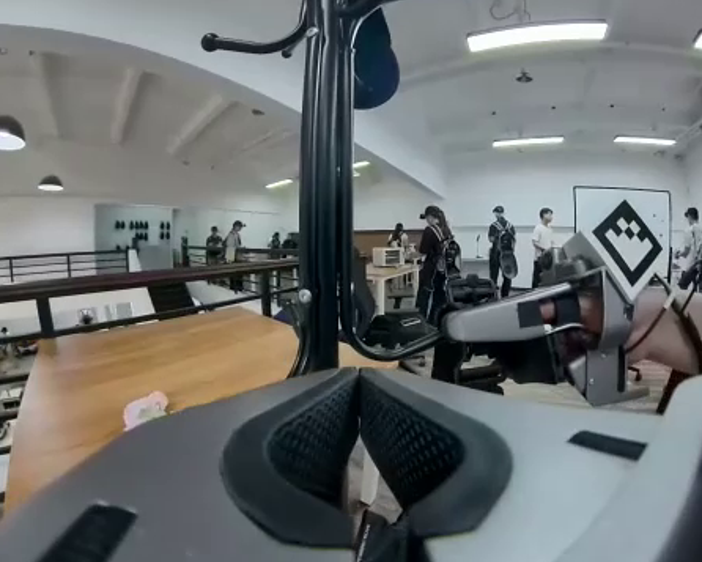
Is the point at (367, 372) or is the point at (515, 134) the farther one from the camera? the point at (515, 134)
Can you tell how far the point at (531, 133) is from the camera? 3.33 metres
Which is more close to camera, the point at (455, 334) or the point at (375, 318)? the point at (455, 334)
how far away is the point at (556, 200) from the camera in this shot 3.51 metres
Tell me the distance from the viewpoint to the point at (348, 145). 0.18 metres
